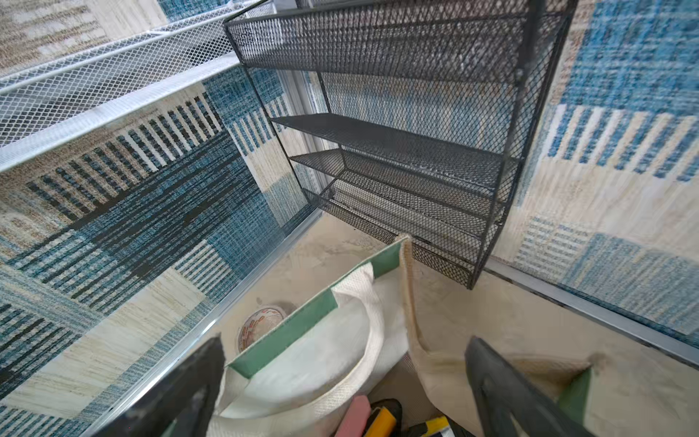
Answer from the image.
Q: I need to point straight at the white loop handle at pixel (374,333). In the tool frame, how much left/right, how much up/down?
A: Right 2.5 cm / down 10.2 cm
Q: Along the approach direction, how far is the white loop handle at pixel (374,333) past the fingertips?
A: 9.4 cm
